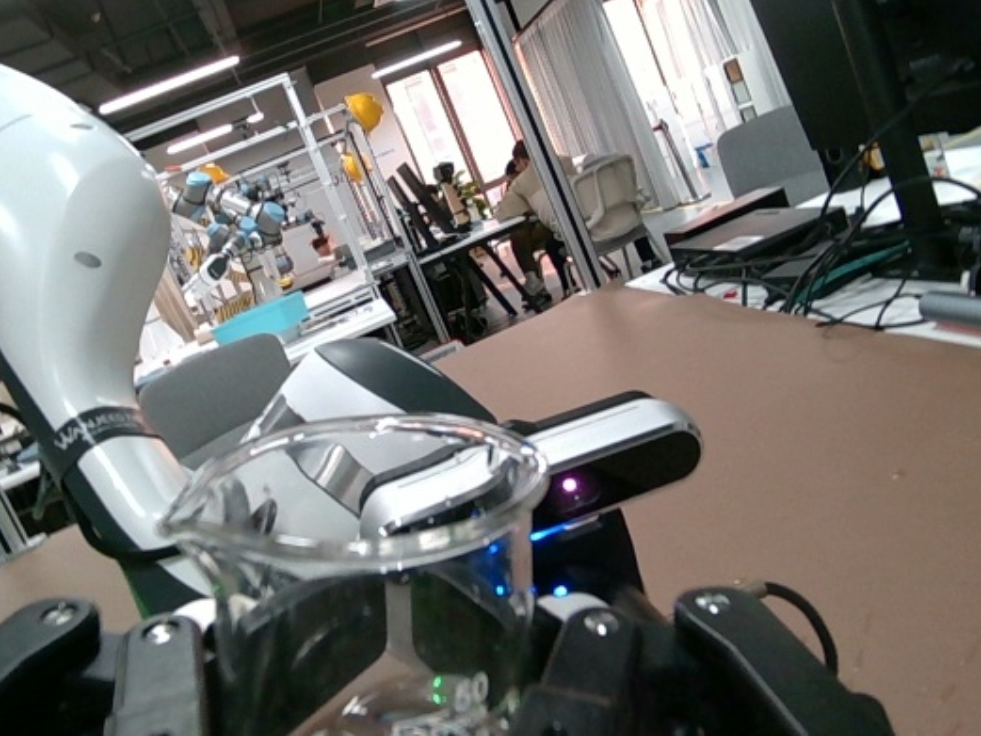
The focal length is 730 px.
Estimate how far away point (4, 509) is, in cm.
127.3
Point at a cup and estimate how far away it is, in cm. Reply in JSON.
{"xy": [362, 548], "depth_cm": 9.7}
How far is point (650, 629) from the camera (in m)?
0.11
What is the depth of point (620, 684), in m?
0.10
